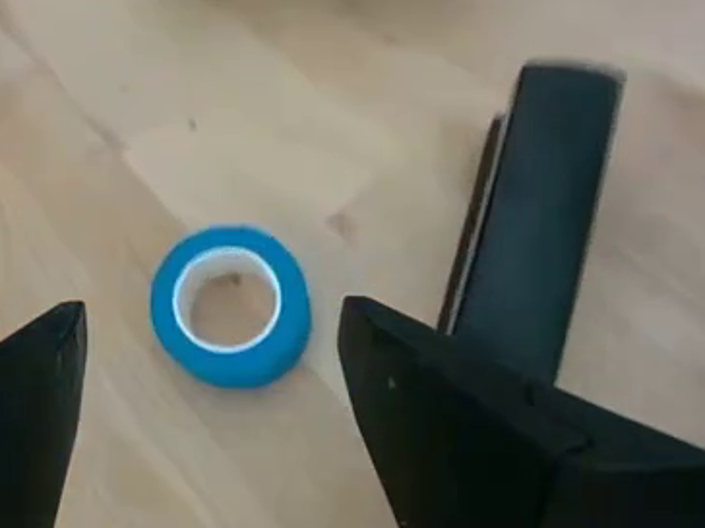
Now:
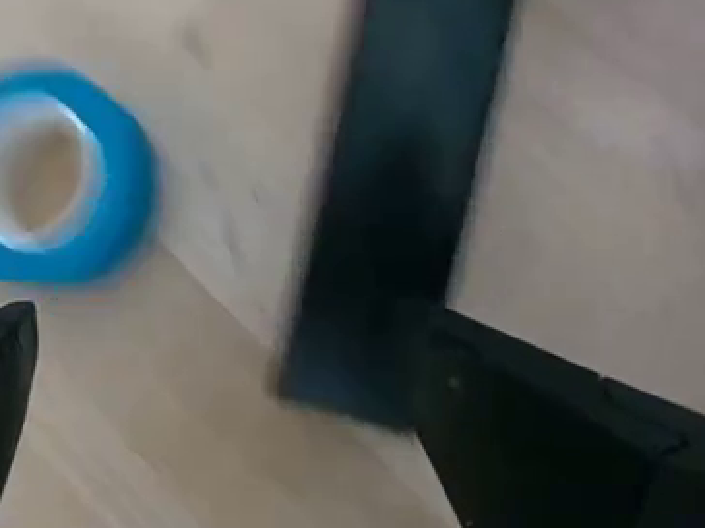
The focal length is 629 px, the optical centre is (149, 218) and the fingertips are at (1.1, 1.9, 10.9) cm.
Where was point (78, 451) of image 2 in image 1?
[226, 516]
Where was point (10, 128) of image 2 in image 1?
[213, 264]
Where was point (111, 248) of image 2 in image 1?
[280, 362]
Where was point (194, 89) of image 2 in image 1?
[342, 261]
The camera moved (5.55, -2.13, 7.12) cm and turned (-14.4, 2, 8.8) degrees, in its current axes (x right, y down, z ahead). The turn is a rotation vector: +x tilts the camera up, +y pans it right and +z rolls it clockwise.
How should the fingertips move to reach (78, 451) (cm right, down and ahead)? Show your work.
Same point in image 1: (226, 516)
Lens distortion: small
With the camera's turn undone = (226, 516) rotated by (14.4, -2, -8.8) degrees = (228, 327)
Shift in x = 228 − 78 = 150 px
Pixels from centre = 228 − 149 = 79 px
Depth = (focal length × move right − pixels from centre × move ahead) / shift = (629 × 5.55 − 79 × 7.12) / 150 = (3490.95 − 562.48) / 150 = 2928.47 / 150 = 19.5 cm
Right of the camera = (x − centre x) × depth / focal length = (78 − 149) × 19.5 / 629 = -2.2 cm
Down from the camera = (y − centre y) × depth / focal length = (451 − 218) × 19.5 / 629 = 7.2 cm
From the fingertips = (right, down, depth) − fingertips = (-2.2, 7.2, 19.5) − (1.1, 1.9, 10.9) = (-3.3, 5.3, 8.6) cm
Is that point where the fingertips would close? no
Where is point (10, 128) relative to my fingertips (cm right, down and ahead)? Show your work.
Same point in image 1: (213, 264)
Lens distortion: small
With the camera's turn undone = (213, 264) rotated by (14.4, -2, -8.8) degrees = (186, 96)
Shift in x = 186 − 10 = 176 px
Pixels from centre = 186 − 149 = 37 px
Depth = (focal length × move right − pixels from centre × move ahead) / shift = (629 × 5.55 − 37 × 7.12) / 176 = (3490.95 − 263.44) / 176 = 3227.51 / 176 = 18.3 cm
Right of the camera = (x − centre x) × depth / focal length = (10 − 149) × 18.3 / 629 = -4.0 cm
Down from the camera = (y − centre y) × depth / focal length = (128 − 218) × 18.3 / 629 = -2.6 cm
From the fingertips = (right, down, depth) − fingertips = (-4.0, -2.6, 18.3) − (1.1, 1.9, 10.9) = (-5.1, -4.5, 7.4) cm
Is that point where the fingertips would close? no
